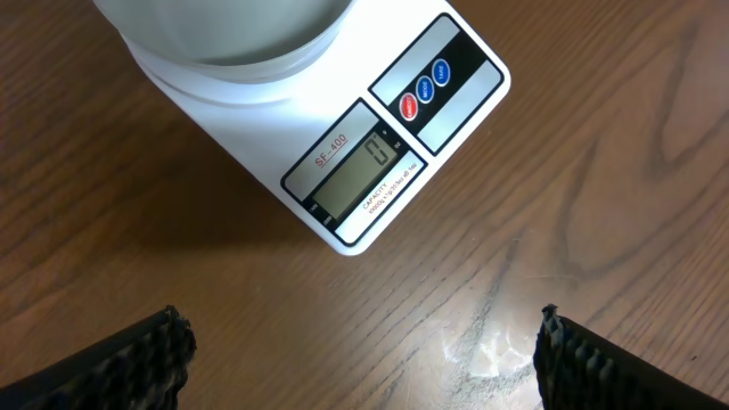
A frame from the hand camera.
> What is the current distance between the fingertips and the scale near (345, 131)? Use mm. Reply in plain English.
The scale near (345, 131) is located 138 millimetres from the end effector's fingertips.
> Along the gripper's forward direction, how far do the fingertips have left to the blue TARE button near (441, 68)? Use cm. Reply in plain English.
Along the tool axis, the blue TARE button near (441, 68) sits beyond the tool tip by 16.1 centimetres.
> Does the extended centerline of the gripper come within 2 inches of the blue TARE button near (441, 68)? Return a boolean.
False
